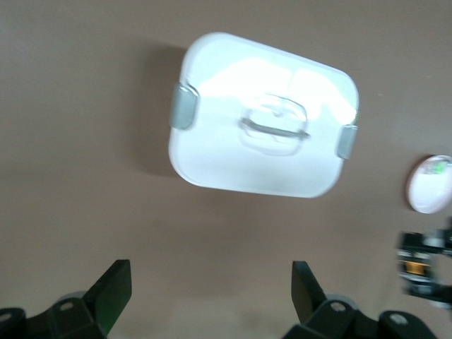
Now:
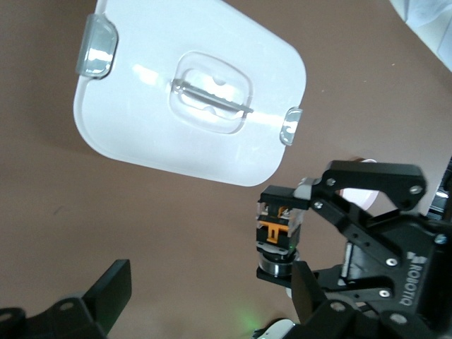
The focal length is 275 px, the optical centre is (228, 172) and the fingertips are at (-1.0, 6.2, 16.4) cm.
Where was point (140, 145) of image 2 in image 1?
[219, 174]
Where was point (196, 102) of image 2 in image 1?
[260, 134]
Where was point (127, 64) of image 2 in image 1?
[205, 114]
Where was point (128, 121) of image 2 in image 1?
[209, 157]
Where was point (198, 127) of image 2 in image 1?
[263, 154]
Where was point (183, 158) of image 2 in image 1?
[254, 180]
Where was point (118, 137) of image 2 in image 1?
[203, 170]
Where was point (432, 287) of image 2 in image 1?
out of view
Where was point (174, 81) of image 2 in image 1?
[241, 120]
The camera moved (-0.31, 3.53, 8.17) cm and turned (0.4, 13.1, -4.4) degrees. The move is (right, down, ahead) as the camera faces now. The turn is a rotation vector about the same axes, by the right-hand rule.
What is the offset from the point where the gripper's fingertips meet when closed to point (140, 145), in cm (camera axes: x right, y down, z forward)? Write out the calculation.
In image 1: (219, 174)
Lens distortion: small
Corrected for the turn = (219, 174) rotated by (-0.4, -13.1, 4.4) degrees = (154, 173)
Parallax in y = 173 - 145 = 28 px
Pixels from centre = 173 - 172 = 1 px
Depth = (focal length * move down - pixels from centre * move ahead) / parallax = (275 * 3.53 - 1 * 8.17) / 28 = (970.75 - 8.17) / 28 = 962.58 / 28 = 34.4 cm
Right of the camera = (x - centre x) * depth / focal length = (140 - 228) * 34.4 / 275 = -11.0 cm
Down from the camera = (y - centre y) * depth / focal length = (145 - 172) * 34.4 / 275 = -3.4 cm
From the fingertips = (right, down, depth) - fingertips = (-11.0, -3.4, 34.4) - (-1.0, 6.2, 16.4) = (-10.0, -9.6, 18.0) cm
Would the fingertips close on that exact spot? no
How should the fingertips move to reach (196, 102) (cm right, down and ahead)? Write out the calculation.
In image 1: (260, 134)
Lens distortion: small
Corrected for the turn = (260, 134) rotated by (-0.4, -13.1, 4.4) degrees = (200, 136)
Parallax in y = 136 - 102 = 34 px
Pixels from centre = 136 - 172 = -36 px
Depth = (focal length * move down - pixels from centre * move ahead) / parallax = (275 * 3.53 - (-36) * 8.17) / 34 = (970.75 - (-294.12)) / 34 = 1264.87 / 34 = 37.2 cm
Right of the camera = (x - centre x) * depth / focal length = (196 - 228) * 37.2 / 275 = -4.3 cm
Down from the camera = (y - centre y) * depth / focal length = (102 - 172) * 37.2 / 275 = -9.5 cm
From the fingertips = (right, down, depth) - fingertips = (-4.3, -9.5, 37.2) - (-1.0, 6.2, 16.4) = (-3.3, -15.7, 20.8) cm
Would the fingertips close on that exact spot? no
